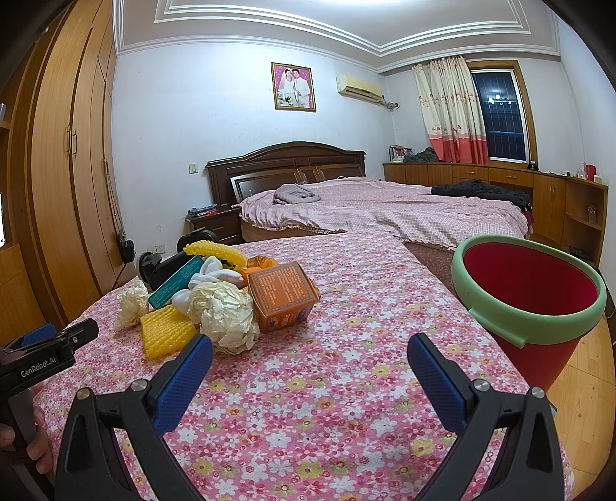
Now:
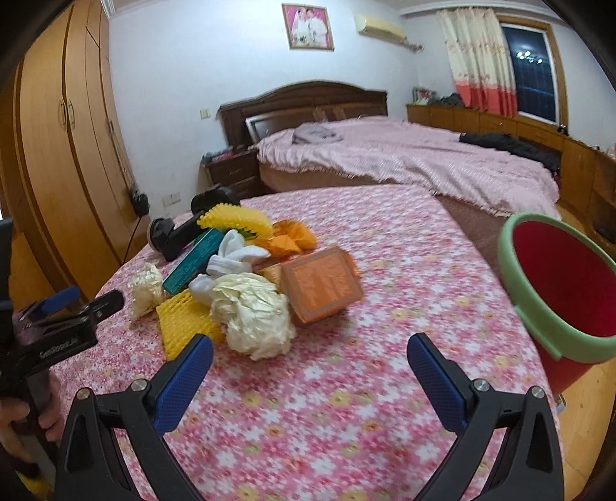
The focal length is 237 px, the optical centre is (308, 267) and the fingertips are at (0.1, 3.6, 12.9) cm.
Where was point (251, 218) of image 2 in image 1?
[229, 250]
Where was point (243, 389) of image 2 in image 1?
[210, 378]
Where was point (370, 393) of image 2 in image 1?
[324, 378]
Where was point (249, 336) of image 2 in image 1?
[218, 321]
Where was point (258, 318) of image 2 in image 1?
[227, 308]
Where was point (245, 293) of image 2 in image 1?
[218, 290]
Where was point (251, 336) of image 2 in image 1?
[220, 321]
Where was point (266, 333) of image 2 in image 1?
[232, 320]
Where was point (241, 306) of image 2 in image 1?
[214, 299]
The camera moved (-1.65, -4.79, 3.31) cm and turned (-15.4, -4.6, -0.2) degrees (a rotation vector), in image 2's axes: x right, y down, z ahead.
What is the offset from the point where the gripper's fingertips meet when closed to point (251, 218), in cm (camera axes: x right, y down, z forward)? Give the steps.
Same point in image 1: (229, 250)
Lens distortion: small
Corrected for the turn = (229, 250) rotated by (15.4, 4.6, 0.2) degrees = (246, 184)
Disparity in y = 184 - 218 = -34 px
Pixels from centre = 184 - 267 = -83 px
Depth = (focal length × move down - pixels from centre × move ahead) / disparity = (237 × (-4.79) - (-83) × 3.31) / (-34) = (-1135.23 - (-274.73)) / (-34) = -860.5 / (-34) = 25.3 cm
Right of the camera ≈ -6.3 cm
Down from the camera ≈ -5.5 cm
Offset = (right, down, depth) - fingertips = (-6.3, -5.5, 25.3) - (0.1, 3.6, 12.9) = (-6.4, -9.1, 12.4) cm
If I closed now, would that point be between the fingertips? no
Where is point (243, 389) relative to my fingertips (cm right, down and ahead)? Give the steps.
Same point in image 1: (210, 378)
Lens distortion: noticeable, but triangulation still works here
Corrected for the turn = (210, 378) rotated by (15.4, 4.6, 0.2) degrees = (238, 305)
Disparity in y = 305 - 389 = -84 px
Pixels from centre = 305 - 267 = 38 px
Depth = (focal length × move down - pixels from centre × move ahead) / disparity = (237 × (-4.79) - 38 × 3.31) / (-84) = (-1135.23 - 125.78) / (-84) = -1261.01 / (-84) = 15.0 cm
Right of the camera ≈ -4.8 cm
Down from the camera ≈ 8.7 cm
Offset = (right, down, depth) - fingertips = (-4.8, 8.7, 15.0) - (0.1, 3.6, 12.9) = (-4.9, 5.1, 2.1) cm
If I closed now, would that point be between the fingertips? no
